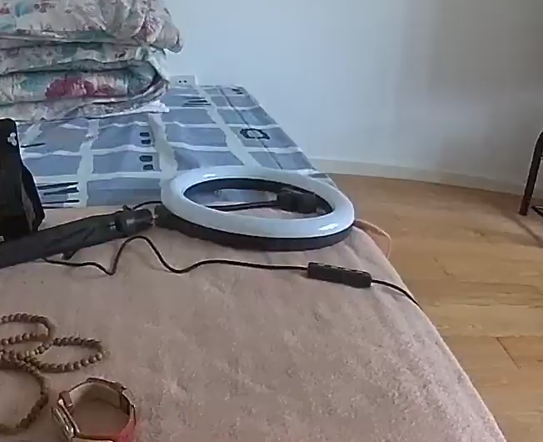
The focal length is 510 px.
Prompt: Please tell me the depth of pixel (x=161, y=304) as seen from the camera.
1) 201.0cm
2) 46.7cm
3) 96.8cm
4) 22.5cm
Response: 2) 46.7cm

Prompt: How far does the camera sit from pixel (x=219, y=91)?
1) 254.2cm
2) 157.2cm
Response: 2) 157.2cm

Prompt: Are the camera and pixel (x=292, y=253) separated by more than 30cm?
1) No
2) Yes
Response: 2) Yes

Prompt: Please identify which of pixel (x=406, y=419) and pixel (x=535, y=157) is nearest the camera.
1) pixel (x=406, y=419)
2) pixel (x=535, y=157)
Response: 1) pixel (x=406, y=419)

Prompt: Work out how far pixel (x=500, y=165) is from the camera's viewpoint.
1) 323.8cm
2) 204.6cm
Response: 2) 204.6cm

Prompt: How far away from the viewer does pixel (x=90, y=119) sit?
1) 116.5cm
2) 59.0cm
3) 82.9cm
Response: 1) 116.5cm

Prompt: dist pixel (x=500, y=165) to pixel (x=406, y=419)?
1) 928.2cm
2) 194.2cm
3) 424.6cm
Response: 2) 194.2cm

